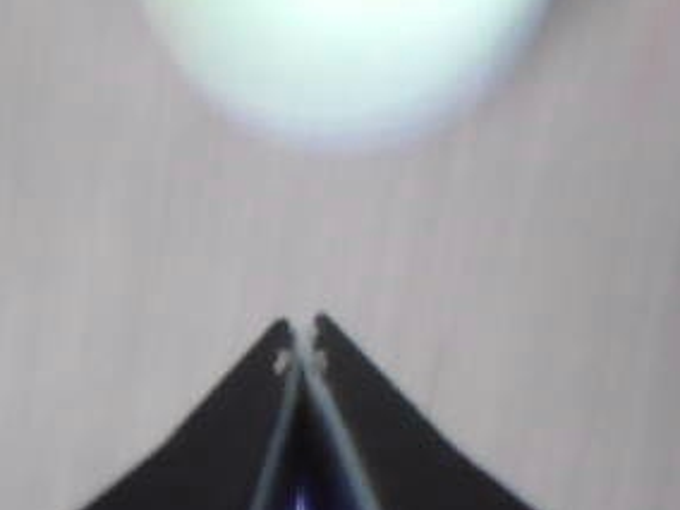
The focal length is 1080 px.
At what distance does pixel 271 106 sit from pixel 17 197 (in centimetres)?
9.8

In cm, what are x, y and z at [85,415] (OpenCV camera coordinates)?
(-8.6, 5.4, 36.9)

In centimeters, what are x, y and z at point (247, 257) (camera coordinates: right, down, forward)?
(-3.2, 0.1, 37.2)

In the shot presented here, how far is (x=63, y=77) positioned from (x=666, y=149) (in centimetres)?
21.6

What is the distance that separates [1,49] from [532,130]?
20.0 cm

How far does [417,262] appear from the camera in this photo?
1.193ft

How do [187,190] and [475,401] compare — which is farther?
[187,190]

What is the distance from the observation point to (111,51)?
0.394m

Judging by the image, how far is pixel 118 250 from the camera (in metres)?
0.379

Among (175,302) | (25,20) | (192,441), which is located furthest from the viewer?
(25,20)

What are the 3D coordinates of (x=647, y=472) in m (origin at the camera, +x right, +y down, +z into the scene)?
(0.093, 0.065, 0.341)

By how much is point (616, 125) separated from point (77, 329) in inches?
7.73

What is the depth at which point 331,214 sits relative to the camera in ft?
1.216

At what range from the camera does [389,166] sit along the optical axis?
0.371 m

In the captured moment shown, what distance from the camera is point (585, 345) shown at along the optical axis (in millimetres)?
351

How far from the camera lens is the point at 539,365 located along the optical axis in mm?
352

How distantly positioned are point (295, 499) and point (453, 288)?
243mm

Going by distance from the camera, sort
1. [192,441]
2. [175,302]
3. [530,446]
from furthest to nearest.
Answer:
1. [175,302]
2. [530,446]
3. [192,441]

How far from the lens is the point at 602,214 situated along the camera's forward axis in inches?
14.08

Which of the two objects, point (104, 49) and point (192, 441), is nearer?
point (192, 441)

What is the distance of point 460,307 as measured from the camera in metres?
0.359

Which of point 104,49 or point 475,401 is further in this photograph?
point 104,49

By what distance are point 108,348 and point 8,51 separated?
12.1 cm
